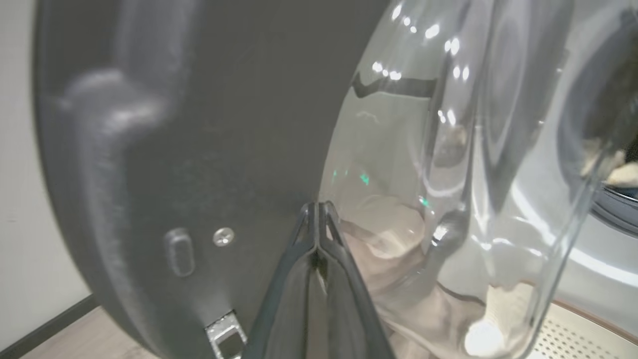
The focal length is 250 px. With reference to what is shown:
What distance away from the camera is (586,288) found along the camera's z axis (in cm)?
36.4

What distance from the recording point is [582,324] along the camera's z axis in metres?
0.37
